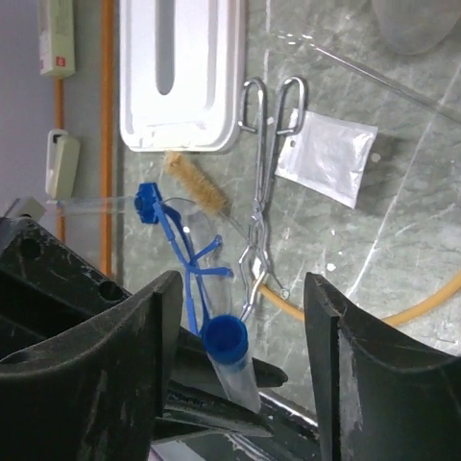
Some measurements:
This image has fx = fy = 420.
[request] If a laser pointer held at the white lid put its dot on the white packet @ column 324, row 154, in which direction across the image was it shining, left or right?
[reply] right
[request] Suppose the image were accidentally flipped horizontally. Would the white lid then show up to the left or right of the white packet @ column 324, row 154?
[reply] right
